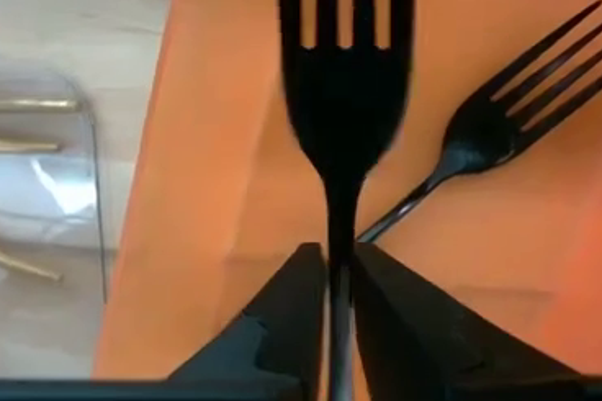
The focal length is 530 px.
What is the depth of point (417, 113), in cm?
17.3
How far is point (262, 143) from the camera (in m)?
0.19
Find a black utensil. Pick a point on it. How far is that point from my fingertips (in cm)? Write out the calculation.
Where the fingertips would meet: pixel (349, 267), depth: about 10.9 cm
Black utensil: pixel (493, 131), depth: about 16.4 cm
Forward = object depth - fingertip depth = 16.4 - 10.9 = 5.5 cm
Right of the fingertips: about 5.0 cm
Down from the fingertips: about -3.3 cm
Straight-line distance = sqrt(forward^2 + right^2 + down^2) = sqrt(5.5^2 + 5.0^2 + (-3.3)^2) = 8.1 cm
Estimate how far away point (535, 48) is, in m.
0.16
